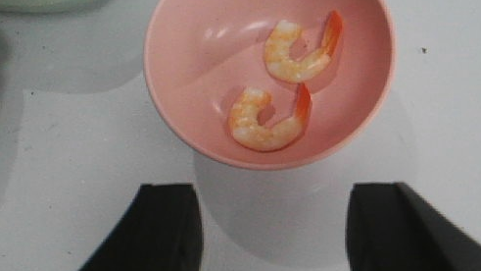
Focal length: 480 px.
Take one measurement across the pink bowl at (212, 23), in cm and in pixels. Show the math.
True span ~ 13.2 cm
Opposite edges: (144, 54), (393, 54)
Span in the image = 393 - 144 = 249 px
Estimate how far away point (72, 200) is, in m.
0.297
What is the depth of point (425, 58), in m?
0.314
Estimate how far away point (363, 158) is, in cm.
29.5
